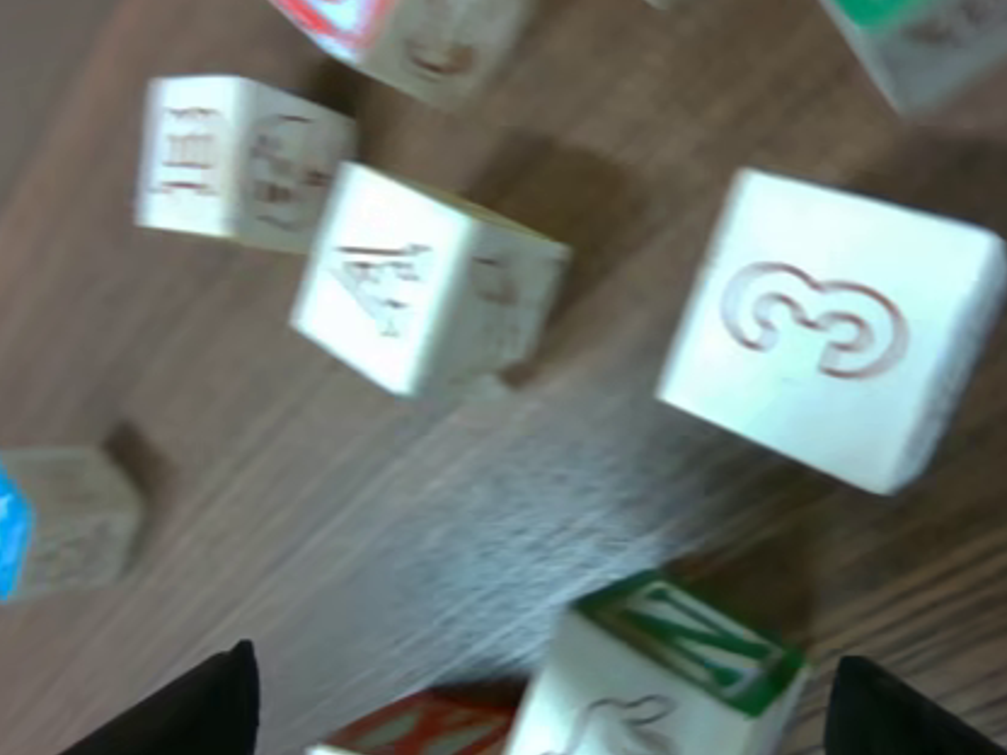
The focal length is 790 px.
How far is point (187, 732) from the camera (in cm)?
7.7
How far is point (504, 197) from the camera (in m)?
0.15
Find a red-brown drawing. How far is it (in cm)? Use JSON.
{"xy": [843, 308], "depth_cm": 9.1}
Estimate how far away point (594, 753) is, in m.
0.11
